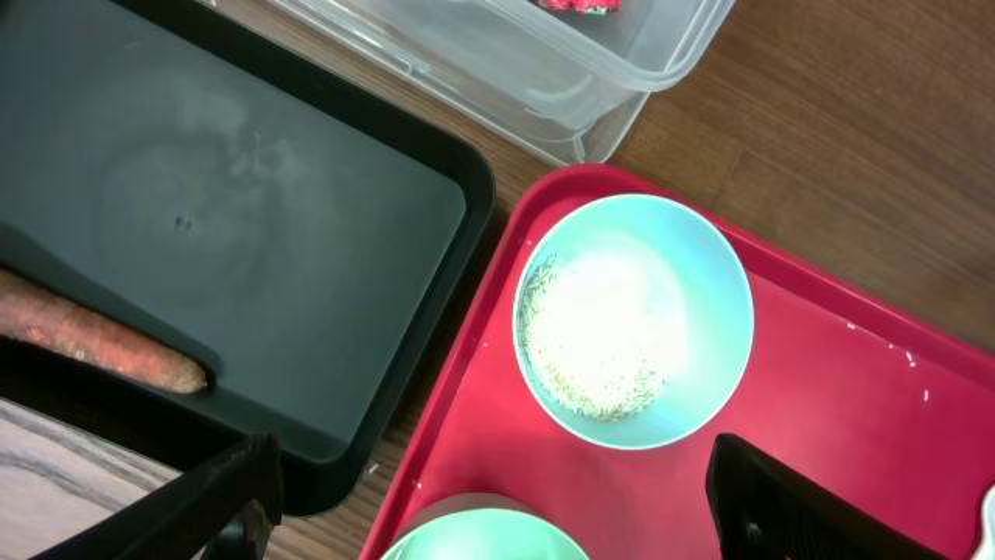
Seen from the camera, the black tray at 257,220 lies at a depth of 25cm.
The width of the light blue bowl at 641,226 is 12cm.
